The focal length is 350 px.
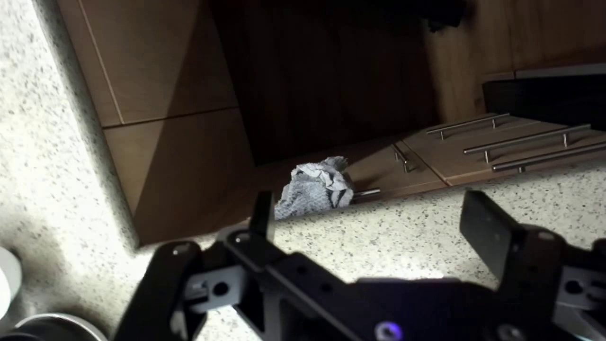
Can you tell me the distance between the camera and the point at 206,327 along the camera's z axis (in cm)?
50.9

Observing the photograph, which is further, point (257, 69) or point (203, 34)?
point (257, 69)

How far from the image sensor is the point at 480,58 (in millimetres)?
1140

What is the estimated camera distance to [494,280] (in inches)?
17.41

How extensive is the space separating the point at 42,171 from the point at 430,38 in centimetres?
111.6

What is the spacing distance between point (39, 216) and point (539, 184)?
0.668m

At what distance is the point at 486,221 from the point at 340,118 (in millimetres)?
1119

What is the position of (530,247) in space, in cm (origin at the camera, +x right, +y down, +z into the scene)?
(7.1, 2.4, 11.0)

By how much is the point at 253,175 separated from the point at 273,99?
1.060 ft

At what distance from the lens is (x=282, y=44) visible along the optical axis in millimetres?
1207

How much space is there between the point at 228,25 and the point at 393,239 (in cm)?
102.6

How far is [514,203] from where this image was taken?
0.418m

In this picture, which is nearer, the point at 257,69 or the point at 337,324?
the point at 337,324

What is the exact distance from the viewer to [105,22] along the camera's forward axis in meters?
0.582

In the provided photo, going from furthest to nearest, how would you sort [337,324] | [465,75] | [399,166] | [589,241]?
[465,75], [399,166], [589,241], [337,324]

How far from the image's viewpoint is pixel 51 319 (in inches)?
19.75

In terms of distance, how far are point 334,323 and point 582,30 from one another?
4.644 feet

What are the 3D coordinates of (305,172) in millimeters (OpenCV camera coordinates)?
(1, 2, 557)

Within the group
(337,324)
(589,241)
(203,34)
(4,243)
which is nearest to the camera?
(337,324)

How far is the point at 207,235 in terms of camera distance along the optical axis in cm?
49.5

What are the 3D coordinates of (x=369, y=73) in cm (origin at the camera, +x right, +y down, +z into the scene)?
(22.2, -33.9, 119.8)

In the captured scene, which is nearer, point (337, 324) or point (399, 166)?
point (337, 324)

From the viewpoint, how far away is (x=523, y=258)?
97 mm
